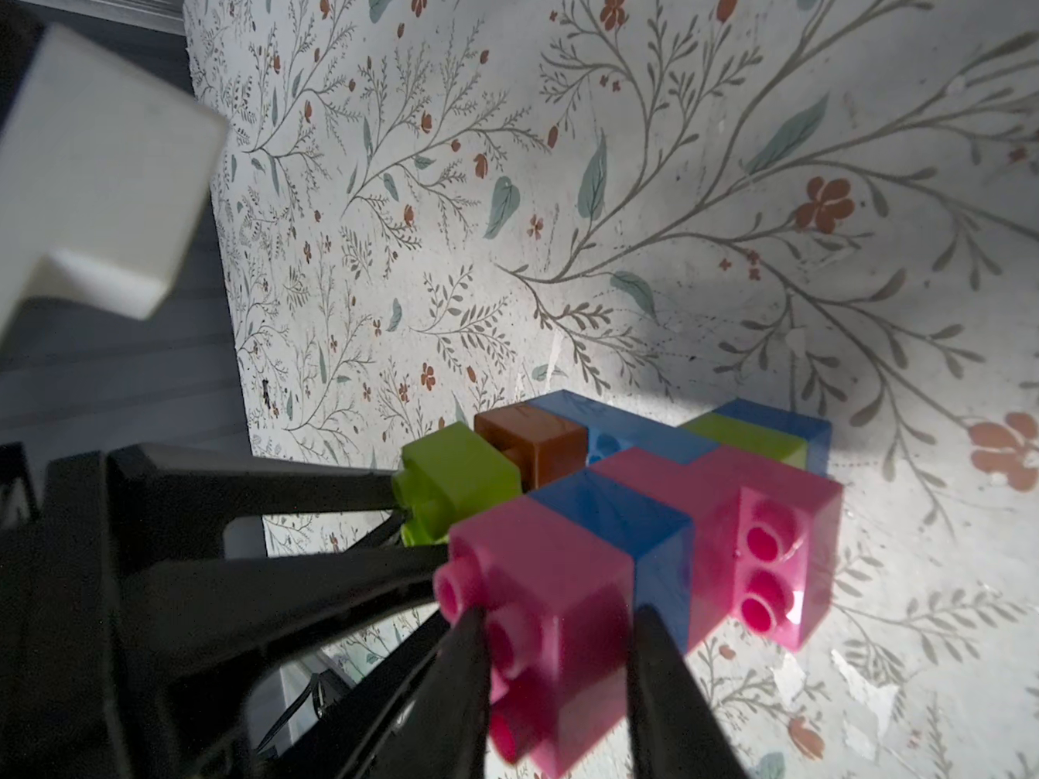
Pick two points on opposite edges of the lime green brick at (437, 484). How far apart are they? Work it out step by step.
Real size: about 2.9 cm
Edges: (402, 506), (495, 450)
Size in the image = sqrt((495 - 402)^2 + (506 - 450)^2) = 109 px
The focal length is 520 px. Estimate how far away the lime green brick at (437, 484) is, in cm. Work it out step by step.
Distance = focal length * real size / size in the image = 520 * 2.9 / 109 = 13.8 cm
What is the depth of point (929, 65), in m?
0.131
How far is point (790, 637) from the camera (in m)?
0.116
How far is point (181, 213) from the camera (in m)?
0.071
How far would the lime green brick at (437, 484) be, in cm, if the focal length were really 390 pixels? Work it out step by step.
Distance = focal length * real size / size in the image = 390 * 2.9 / 109 = 10.4 cm
